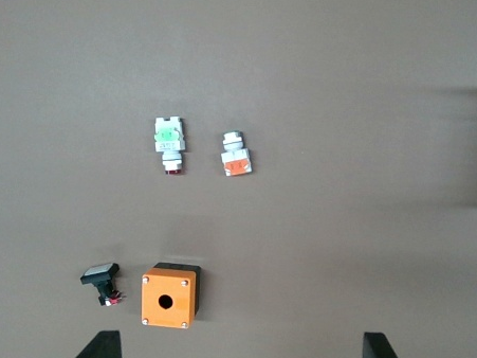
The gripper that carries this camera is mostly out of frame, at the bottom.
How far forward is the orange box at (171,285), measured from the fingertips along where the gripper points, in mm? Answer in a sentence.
The forward offset of the orange box at (171,285) from the gripper's fingertips along the tool axis is 418mm.
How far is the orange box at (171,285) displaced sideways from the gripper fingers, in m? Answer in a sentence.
Laterally, the orange box at (171,285) lies away from the gripper tips by 0.128m left.
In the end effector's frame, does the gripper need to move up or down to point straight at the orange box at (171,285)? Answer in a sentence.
For pointing at the orange box at (171,285), the required vertical shift in gripper coordinates is down.
